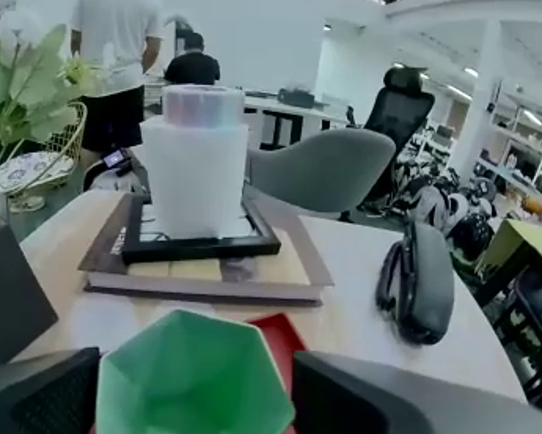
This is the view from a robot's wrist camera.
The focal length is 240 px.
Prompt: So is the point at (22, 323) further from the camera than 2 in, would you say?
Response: yes

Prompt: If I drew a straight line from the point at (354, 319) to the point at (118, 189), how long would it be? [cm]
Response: ~114.0 cm

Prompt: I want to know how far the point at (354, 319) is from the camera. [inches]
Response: ~9.2 in

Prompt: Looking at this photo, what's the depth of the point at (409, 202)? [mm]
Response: ~2139 mm

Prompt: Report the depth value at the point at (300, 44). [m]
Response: ~2.394 m

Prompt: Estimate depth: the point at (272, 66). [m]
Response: ~2.411 m

